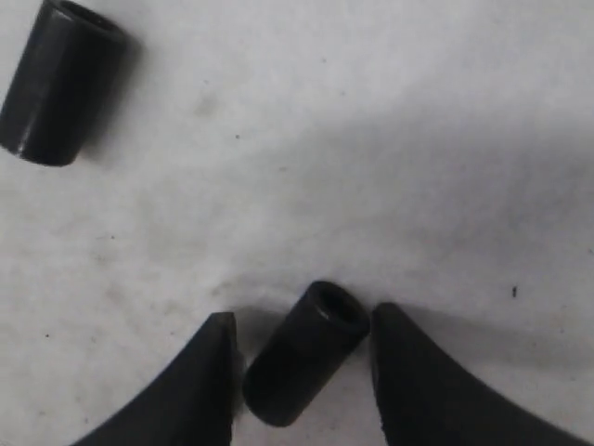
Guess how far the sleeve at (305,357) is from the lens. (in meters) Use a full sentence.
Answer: Relative to the camera, the sleeve at (305,357) sits at a depth of 0.108 m.
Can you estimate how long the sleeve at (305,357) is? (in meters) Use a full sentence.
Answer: The estimated length of the sleeve at (305,357) is 0.039 m.
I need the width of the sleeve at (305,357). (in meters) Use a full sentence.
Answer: Width-wise, the sleeve at (305,357) comes in at 0.018 m.
